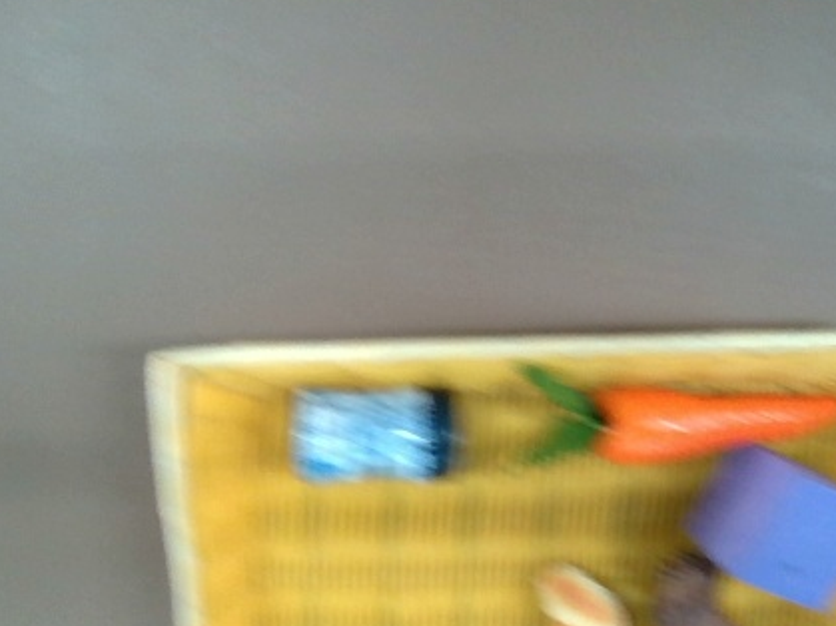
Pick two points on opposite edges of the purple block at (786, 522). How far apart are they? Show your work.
True span ≈ 6.4 cm
Endpoints: (751, 584), (815, 473)
Span in pixels = sqrt((815 - 751)^2 + (584 - 473)^2) = 128 px
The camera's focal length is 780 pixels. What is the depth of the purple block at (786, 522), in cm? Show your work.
Depth = focal length * true span / span in pixels = 780 * 6.4 / 128 = 39.0 cm
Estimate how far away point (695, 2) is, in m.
0.375
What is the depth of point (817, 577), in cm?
39.5
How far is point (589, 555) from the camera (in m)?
0.448
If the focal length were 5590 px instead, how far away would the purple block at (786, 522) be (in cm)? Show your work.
Depth = focal length * true span / span in pixels = 5590 * 6.4 / 128 = 279.5 cm
